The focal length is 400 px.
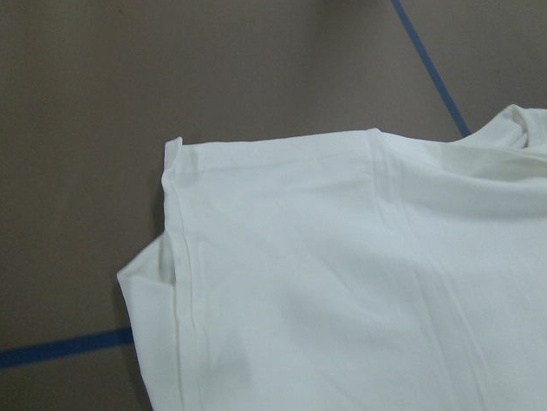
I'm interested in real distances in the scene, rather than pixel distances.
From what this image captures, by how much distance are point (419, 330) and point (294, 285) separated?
8.6 cm

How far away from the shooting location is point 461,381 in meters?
0.249

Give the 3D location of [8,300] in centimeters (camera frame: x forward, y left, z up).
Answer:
(23.4, 15.5, -5.5)

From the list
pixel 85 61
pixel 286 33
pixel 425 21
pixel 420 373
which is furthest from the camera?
pixel 425 21

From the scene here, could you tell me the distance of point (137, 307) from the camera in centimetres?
24.1

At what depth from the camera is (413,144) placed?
1.099 ft

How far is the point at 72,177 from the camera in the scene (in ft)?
0.905

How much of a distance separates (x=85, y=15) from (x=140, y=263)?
0.234m

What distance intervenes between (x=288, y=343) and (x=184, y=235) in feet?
0.316

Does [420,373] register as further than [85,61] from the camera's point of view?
No

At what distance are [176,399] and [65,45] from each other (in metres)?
0.284

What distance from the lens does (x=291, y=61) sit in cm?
36.0

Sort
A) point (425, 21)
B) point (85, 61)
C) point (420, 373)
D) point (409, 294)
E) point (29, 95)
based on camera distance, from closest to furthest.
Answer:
1. point (420, 373)
2. point (409, 294)
3. point (29, 95)
4. point (85, 61)
5. point (425, 21)

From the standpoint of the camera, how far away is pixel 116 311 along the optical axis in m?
0.241

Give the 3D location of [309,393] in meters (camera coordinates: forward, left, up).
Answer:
(0.231, -0.020, -0.108)

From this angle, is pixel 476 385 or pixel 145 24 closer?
pixel 476 385

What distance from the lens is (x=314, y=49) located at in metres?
0.371

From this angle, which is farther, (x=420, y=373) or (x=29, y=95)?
(x=29, y=95)

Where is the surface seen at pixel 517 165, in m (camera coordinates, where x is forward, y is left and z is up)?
(0.342, -0.207, 0.034)

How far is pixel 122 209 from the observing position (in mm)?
271

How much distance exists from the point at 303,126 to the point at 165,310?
17.8 cm

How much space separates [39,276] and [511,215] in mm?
337

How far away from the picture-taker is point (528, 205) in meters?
0.322
